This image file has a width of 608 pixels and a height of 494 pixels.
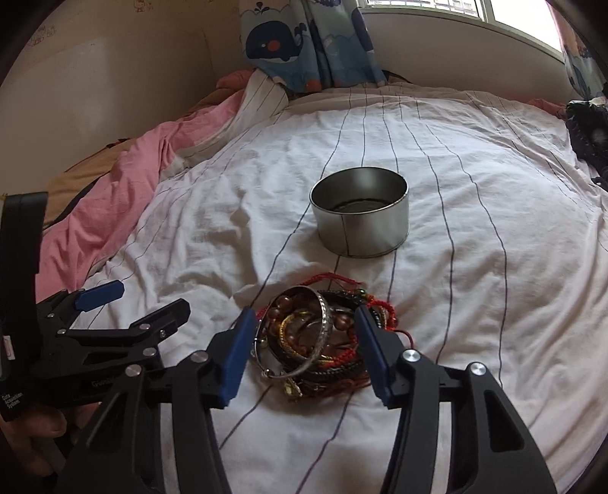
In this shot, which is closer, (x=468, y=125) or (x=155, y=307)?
(x=155, y=307)

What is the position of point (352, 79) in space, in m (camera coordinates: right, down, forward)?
(0.189, -0.698, 0.724)

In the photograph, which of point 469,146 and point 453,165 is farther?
point 469,146

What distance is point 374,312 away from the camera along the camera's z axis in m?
0.150

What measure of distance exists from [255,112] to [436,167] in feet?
1.950

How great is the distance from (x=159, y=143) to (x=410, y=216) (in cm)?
54.4

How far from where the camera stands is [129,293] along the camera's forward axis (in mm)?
227

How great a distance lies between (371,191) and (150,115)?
3.212 ft

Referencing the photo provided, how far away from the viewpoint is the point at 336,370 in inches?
4.86

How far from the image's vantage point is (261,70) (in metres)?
0.671

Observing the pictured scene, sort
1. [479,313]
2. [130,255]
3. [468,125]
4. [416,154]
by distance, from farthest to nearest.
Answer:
[468,125], [416,154], [130,255], [479,313]

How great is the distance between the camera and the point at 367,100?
0.621 meters

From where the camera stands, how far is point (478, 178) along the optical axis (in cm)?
24.6

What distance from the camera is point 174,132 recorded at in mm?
461

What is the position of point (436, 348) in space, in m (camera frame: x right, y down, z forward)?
(0.090, 0.064, 0.135)

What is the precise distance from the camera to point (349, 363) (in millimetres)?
124

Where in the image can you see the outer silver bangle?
[300,323]

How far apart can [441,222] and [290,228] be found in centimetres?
16.2
